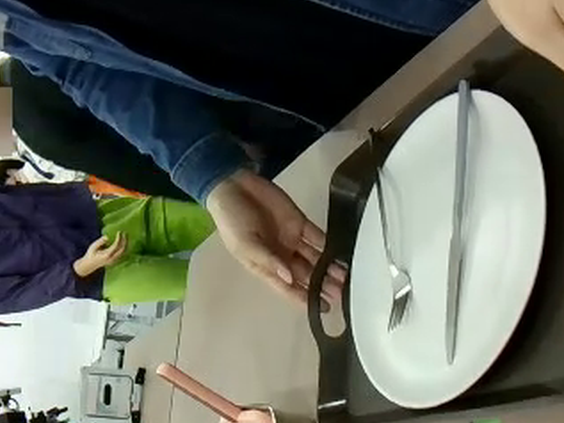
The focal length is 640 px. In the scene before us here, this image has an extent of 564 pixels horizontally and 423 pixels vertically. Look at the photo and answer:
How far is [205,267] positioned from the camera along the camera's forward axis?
1.240m

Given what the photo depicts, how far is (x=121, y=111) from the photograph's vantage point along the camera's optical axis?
712 millimetres

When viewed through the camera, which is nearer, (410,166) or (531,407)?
(531,407)

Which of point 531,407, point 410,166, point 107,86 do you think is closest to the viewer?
point 531,407

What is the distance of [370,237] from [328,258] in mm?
76

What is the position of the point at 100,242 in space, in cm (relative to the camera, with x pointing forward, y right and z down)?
(190.8, -55.1, 8.9)

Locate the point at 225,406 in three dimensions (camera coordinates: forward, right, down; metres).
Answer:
(0.720, -0.067, 0.224)

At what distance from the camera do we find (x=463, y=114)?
0.500 m

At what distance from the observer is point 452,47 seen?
59.2 cm

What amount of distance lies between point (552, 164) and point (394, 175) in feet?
0.619

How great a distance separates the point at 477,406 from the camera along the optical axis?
440 millimetres

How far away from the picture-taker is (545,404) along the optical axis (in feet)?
1.236

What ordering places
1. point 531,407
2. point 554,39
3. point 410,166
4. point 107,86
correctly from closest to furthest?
point 554,39 → point 531,407 → point 410,166 → point 107,86

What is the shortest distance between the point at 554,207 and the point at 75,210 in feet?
6.287

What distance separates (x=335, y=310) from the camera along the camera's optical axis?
0.670 metres

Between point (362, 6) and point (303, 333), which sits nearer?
point (362, 6)

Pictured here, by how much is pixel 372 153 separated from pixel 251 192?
0.129m

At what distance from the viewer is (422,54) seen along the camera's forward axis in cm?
63.8

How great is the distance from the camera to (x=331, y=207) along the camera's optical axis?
701mm

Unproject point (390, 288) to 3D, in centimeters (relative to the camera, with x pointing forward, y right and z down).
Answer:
(56.8, 9.7, 6.8)

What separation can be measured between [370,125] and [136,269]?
1639 mm

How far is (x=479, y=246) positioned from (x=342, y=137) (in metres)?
0.347

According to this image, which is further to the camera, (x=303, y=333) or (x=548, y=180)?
(x=303, y=333)
